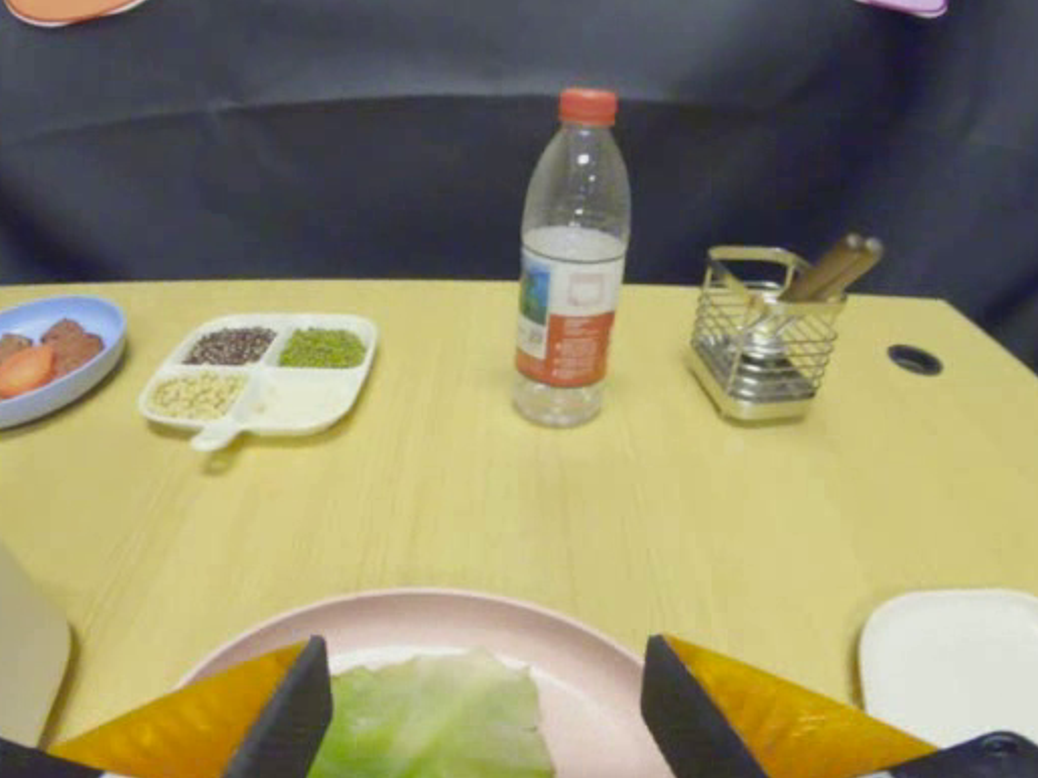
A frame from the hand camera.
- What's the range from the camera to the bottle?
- 34 centimeters
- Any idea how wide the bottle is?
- 6 centimeters
